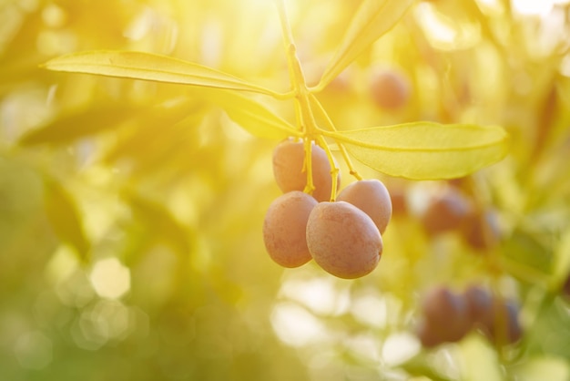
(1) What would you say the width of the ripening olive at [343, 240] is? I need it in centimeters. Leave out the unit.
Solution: 1.7
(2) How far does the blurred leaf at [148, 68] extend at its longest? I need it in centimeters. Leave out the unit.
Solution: 5.7
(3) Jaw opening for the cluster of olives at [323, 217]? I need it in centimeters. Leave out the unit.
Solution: 3.6
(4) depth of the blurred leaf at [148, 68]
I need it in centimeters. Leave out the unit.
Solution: 24.2
